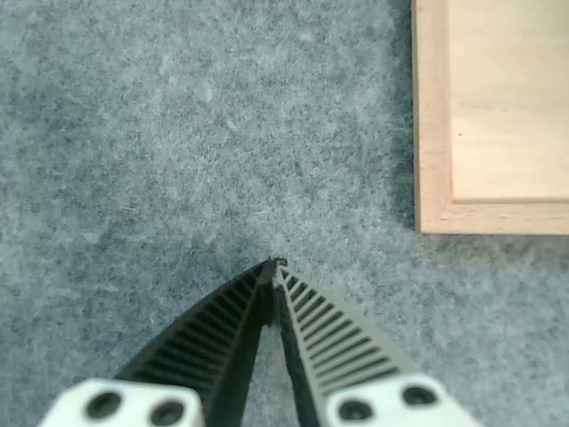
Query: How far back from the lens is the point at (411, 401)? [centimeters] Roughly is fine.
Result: about 7 cm
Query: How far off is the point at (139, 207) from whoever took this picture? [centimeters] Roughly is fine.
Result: about 14 cm
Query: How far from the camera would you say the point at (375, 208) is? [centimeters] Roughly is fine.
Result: about 13 cm
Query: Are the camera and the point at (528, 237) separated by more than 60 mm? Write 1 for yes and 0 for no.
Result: 1
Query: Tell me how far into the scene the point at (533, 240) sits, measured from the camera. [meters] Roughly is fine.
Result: about 0.13 m
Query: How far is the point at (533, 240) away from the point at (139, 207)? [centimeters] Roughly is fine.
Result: about 13 cm
